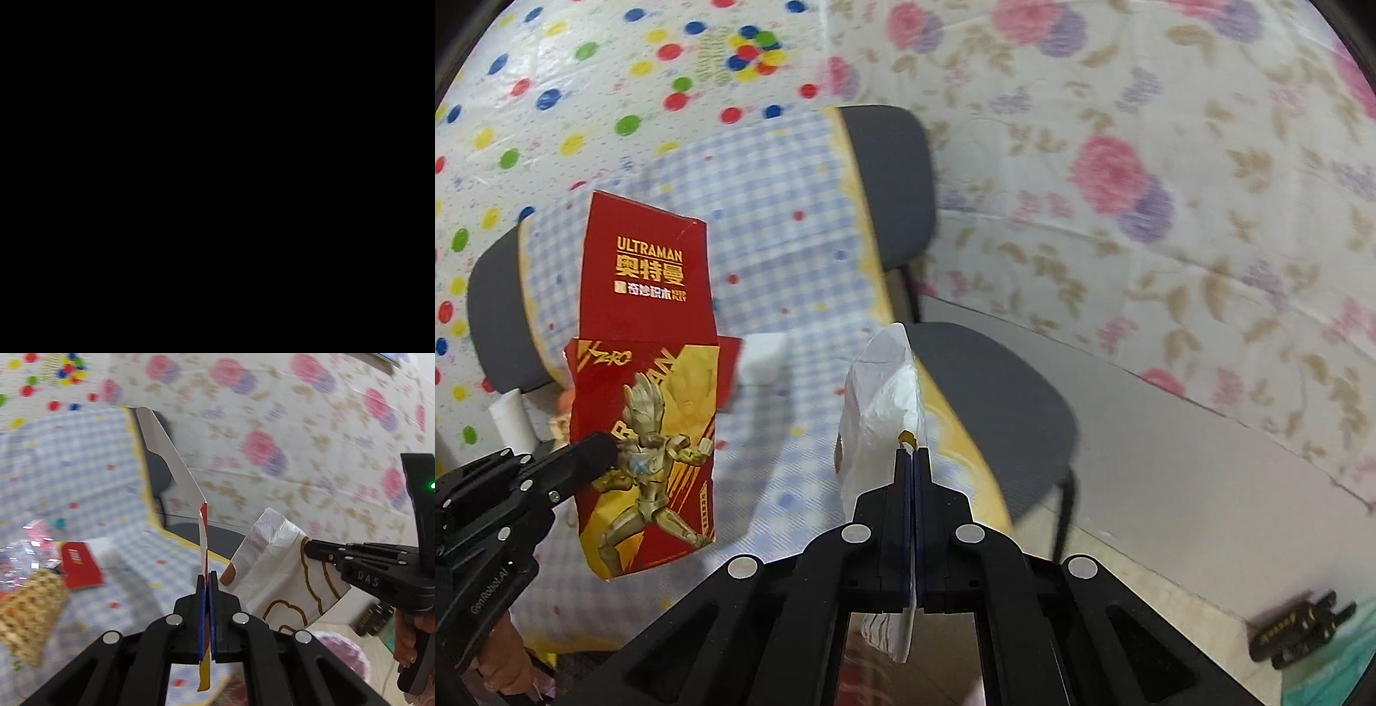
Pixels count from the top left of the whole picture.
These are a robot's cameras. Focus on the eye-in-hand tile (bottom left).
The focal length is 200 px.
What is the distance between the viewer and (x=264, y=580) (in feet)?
0.731

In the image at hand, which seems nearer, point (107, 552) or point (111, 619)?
point (111, 619)

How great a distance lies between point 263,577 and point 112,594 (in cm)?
24.2

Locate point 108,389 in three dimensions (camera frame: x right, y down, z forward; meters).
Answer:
(-0.436, -0.581, 0.573)

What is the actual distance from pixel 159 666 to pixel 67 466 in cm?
45.3

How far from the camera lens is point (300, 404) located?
18.73 inches

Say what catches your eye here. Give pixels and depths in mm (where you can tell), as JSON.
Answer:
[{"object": "crinkled clear wrapper", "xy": [18, 560]}, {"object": "blue checked cloth", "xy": [44, 475], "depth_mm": 286}]

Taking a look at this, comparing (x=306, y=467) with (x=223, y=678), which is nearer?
(x=223, y=678)

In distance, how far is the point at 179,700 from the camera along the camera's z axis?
18.7 centimetres

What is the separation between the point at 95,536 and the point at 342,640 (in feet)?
2.318

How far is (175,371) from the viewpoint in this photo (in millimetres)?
510

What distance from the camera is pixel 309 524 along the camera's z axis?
2.055 feet

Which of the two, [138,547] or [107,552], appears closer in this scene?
[107,552]

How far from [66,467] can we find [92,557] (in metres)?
0.211

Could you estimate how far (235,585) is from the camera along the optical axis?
24.2 cm

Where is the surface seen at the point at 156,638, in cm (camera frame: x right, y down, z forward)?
(-2.1, 3.9, 6.1)

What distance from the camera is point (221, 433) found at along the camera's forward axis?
1.903 feet

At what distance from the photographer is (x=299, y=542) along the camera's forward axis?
20.3 centimetres
